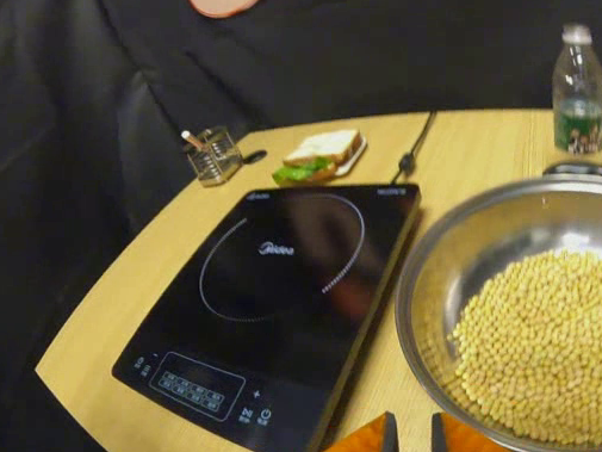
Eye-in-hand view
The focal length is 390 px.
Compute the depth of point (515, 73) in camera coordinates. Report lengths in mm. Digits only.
571
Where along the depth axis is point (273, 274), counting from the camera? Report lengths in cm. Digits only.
36.9
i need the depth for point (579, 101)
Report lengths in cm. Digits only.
30.5
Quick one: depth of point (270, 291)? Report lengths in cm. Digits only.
35.1
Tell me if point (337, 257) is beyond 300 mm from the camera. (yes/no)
Yes
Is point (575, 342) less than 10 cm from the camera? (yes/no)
No
